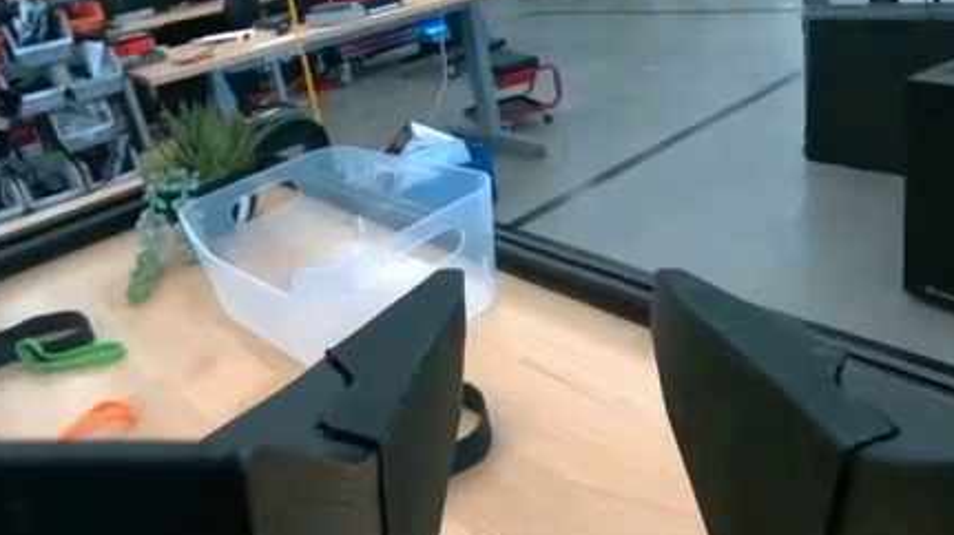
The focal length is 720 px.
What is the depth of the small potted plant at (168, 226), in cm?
59.3
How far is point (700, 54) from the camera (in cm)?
418.6
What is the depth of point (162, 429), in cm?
39.2
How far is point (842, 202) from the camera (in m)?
2.212
